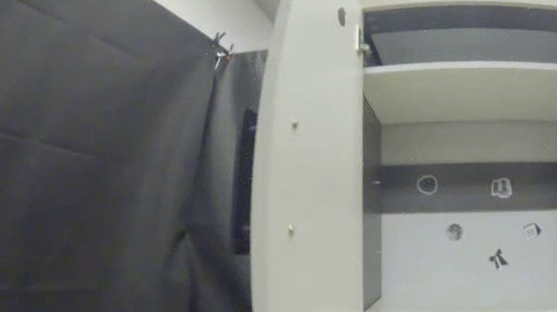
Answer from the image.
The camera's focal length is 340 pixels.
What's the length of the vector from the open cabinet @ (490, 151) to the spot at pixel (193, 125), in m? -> 1.070
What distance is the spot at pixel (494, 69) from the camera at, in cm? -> 46.7
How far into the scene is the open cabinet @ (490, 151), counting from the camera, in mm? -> 654
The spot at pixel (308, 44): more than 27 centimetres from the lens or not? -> yes
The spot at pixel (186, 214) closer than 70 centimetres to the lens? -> no
